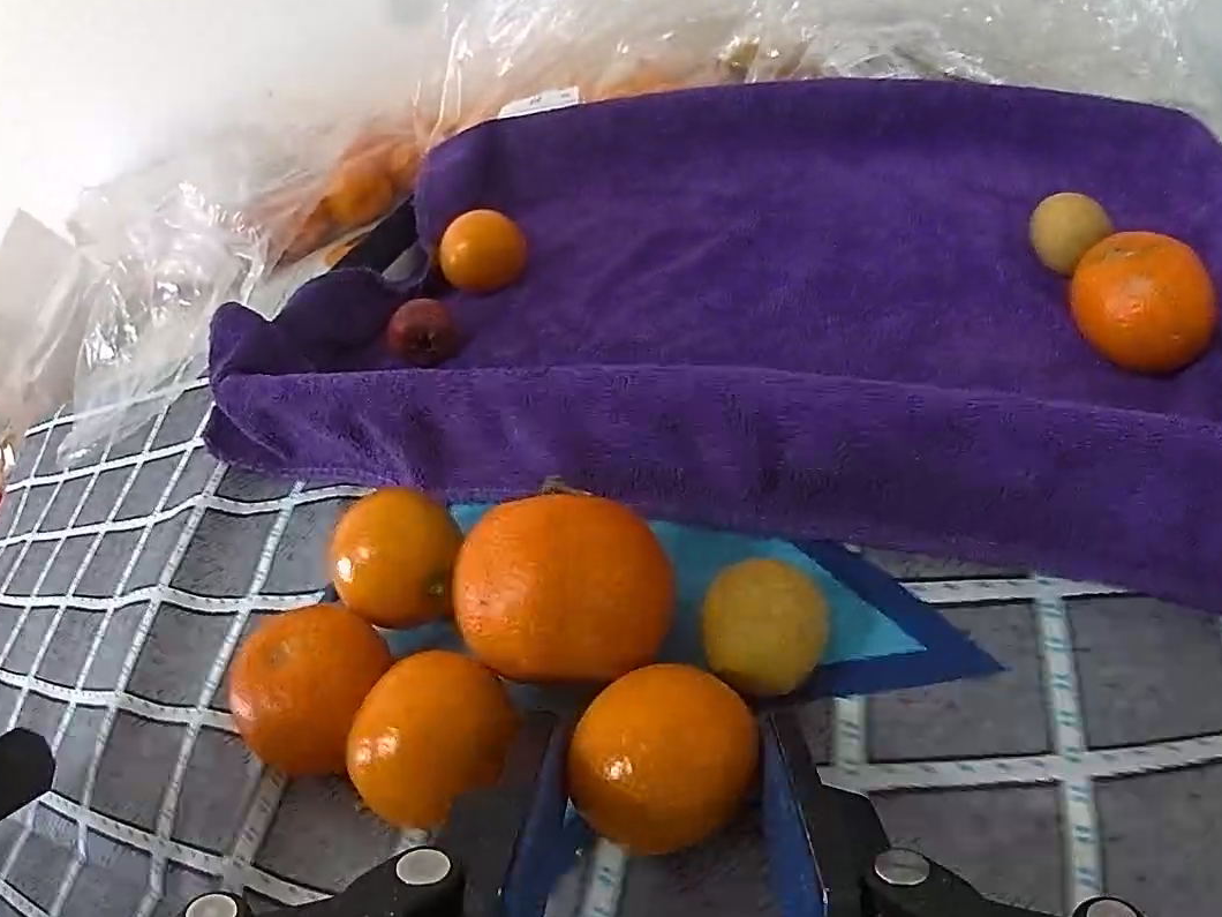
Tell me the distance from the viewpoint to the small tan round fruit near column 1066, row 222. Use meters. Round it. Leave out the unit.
0.17
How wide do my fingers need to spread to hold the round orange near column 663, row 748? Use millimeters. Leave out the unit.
28
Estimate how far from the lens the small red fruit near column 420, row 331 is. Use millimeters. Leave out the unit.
216
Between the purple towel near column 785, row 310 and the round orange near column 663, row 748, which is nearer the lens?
round orange
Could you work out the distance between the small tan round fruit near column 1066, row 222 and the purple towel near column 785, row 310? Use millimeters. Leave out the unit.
93
